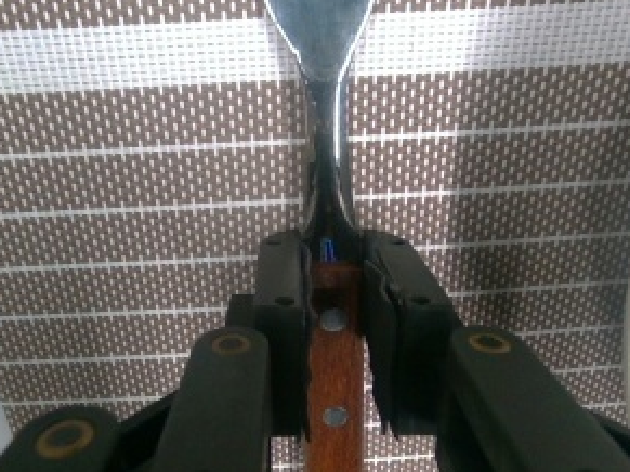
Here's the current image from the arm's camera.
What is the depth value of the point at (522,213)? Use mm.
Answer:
117 millimeters
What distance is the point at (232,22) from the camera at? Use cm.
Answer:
9.3 centimeters
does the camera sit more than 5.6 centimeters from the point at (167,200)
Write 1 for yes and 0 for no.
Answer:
1
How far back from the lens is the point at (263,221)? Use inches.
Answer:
3.8 inches
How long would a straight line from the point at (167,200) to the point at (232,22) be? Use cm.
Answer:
4.1 centimeters
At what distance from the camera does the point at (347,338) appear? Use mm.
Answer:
92 millimeters
